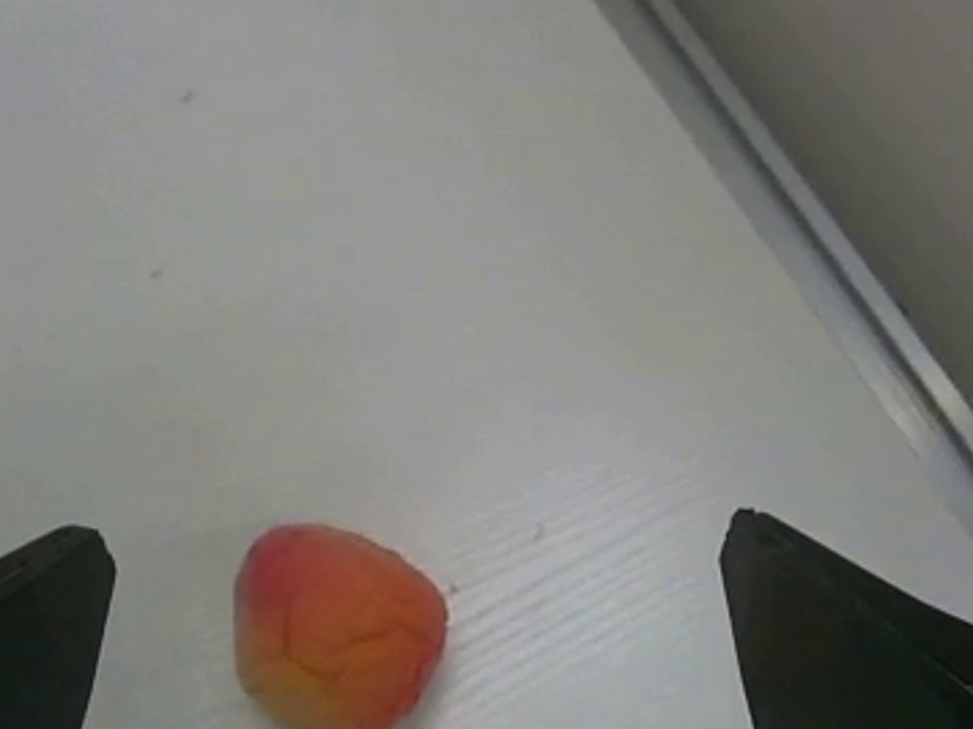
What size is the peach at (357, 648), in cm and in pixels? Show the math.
Real size ≈ 6.4 cm
Endpoints: (236, 588), (427, 683)
Size in the image = sqrt((427 - 236)^2 + (683 - 588)^2) = 213 px
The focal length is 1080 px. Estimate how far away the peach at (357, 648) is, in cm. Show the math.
Depth = focal length * real size / size in the image = 1080 * 6.4 / 213 = 32.5 cm
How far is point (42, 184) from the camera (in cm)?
45.2
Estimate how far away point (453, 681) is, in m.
0.366
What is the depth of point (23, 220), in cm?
44.5
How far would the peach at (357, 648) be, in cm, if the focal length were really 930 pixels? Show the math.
Depth = focal length * real size / size in the image = 930 * 6.4 / 213 = 27.9 cm
